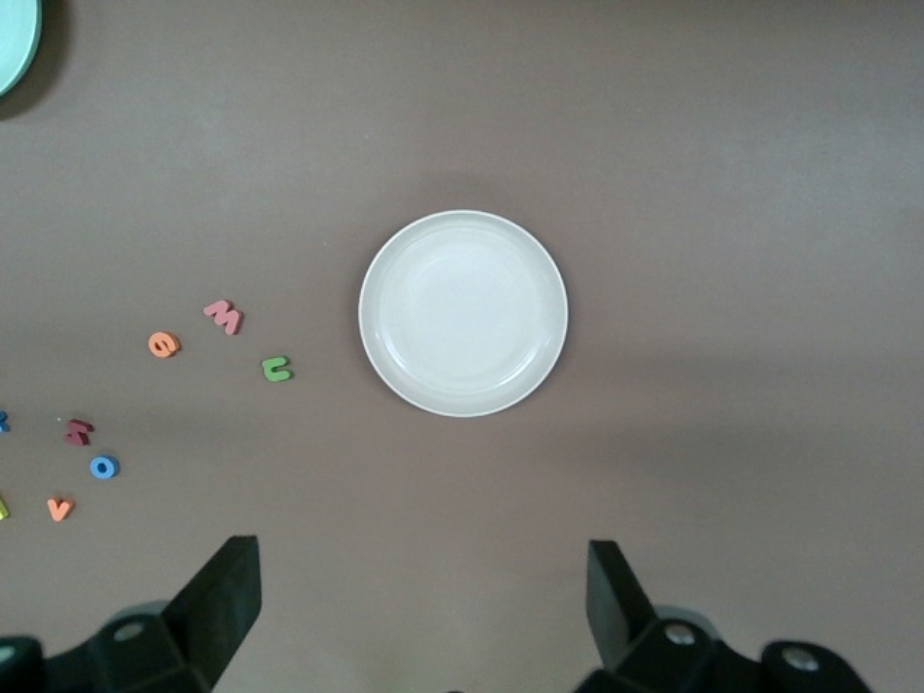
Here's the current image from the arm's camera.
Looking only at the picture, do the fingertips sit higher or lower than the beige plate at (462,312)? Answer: Lower.
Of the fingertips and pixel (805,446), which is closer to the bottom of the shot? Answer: The fingertips.
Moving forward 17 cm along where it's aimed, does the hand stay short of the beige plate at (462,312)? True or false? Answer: True.
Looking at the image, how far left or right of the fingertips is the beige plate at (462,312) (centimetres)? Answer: 1.2 cm to the right.
